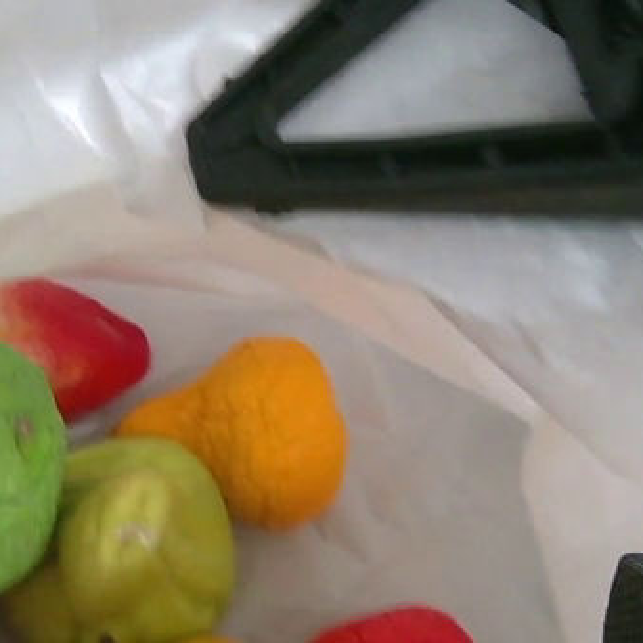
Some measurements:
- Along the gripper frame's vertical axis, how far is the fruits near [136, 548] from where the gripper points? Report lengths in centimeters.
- You'd move 5.6 cm down.
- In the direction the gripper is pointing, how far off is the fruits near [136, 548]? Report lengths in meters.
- Still 0.069 m.
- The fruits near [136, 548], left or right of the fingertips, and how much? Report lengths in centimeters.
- Probably 3.8 cm to the left.
